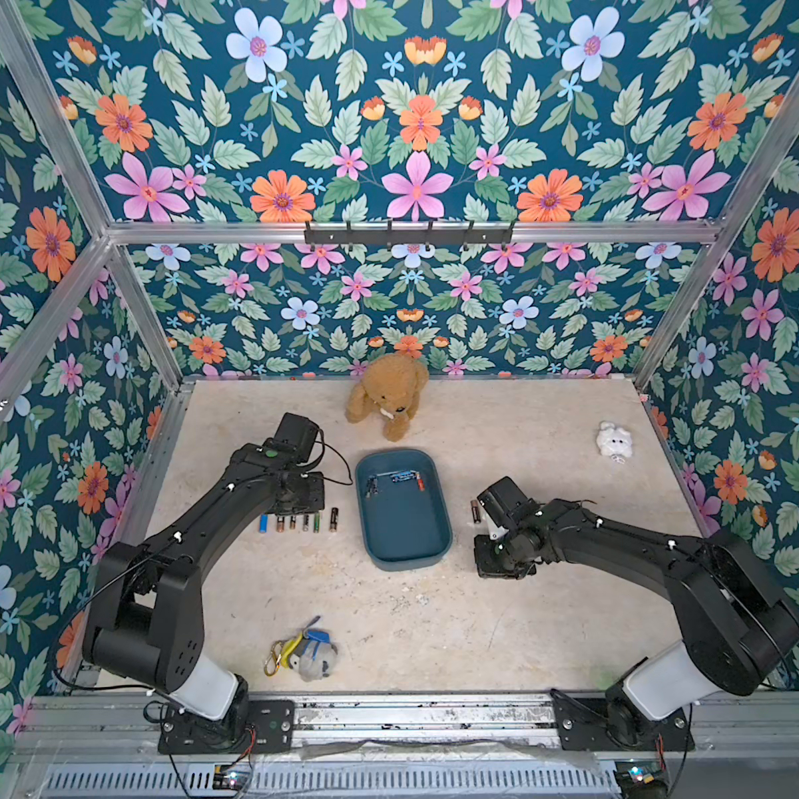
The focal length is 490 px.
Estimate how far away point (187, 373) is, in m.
1.266
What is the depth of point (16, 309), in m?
0.757
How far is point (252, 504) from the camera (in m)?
0.586
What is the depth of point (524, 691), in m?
0.793
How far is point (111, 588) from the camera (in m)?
0.439
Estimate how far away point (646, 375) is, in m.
1.233
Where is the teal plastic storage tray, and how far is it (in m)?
(407, 528), 0.947 m
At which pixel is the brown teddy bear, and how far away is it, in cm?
(389, 388), 97.9 cm
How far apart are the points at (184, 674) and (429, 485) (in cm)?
62.1
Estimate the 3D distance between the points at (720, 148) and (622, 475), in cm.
62.9
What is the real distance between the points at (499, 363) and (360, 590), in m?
0.663
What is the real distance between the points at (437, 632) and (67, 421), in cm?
76.0
